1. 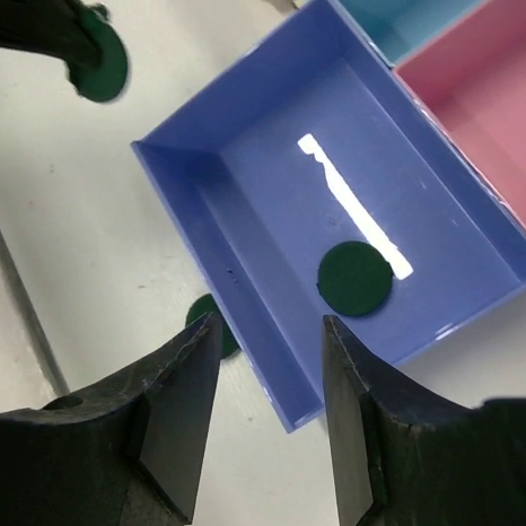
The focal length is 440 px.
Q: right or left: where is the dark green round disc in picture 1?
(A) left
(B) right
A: B
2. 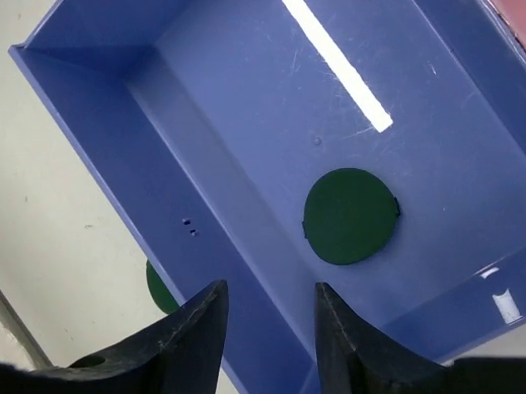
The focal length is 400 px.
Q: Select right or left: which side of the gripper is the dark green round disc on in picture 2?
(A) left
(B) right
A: B
